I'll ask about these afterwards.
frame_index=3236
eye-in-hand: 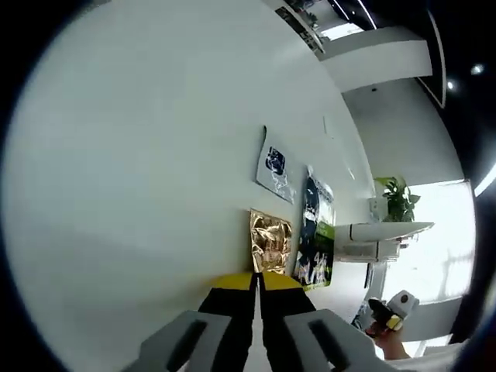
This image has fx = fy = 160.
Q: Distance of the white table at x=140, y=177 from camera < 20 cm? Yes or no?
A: yes
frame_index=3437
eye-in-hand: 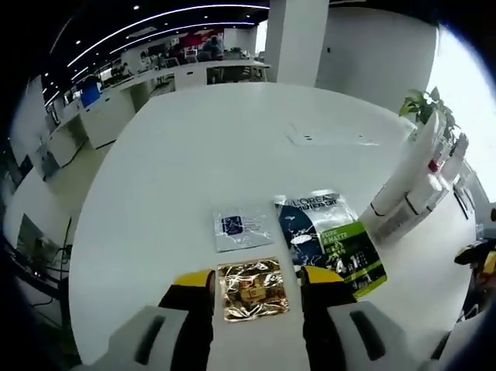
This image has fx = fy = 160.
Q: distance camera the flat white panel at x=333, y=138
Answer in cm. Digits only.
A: 34.3
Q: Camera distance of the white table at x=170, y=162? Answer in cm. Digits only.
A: 25.7
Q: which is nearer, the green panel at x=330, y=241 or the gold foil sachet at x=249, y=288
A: gold foil sachet
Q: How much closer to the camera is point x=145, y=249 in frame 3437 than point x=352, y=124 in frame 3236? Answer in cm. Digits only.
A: 61.4
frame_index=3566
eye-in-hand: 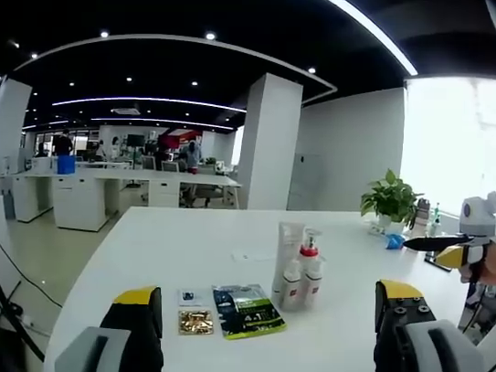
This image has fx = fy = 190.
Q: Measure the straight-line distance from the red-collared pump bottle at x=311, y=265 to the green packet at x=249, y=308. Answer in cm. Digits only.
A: 15.4
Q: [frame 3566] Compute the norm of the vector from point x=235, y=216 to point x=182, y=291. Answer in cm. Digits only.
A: 65.7
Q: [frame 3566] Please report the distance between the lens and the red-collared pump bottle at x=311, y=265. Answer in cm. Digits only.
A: 34.6
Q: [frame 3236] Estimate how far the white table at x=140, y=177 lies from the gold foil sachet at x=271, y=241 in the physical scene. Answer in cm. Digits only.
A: 10.8
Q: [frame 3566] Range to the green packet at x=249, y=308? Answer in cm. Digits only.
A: 33.1
